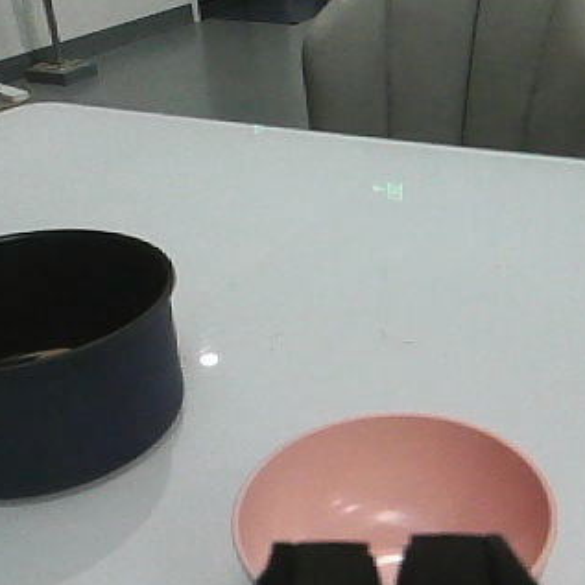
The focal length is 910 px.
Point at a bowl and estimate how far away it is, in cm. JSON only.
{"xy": [379, 480], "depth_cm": 43.8}
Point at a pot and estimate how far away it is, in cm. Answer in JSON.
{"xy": [10, 381], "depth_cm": 43.4}
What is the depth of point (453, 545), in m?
0.107
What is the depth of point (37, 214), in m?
0.829
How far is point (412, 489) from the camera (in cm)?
43.8
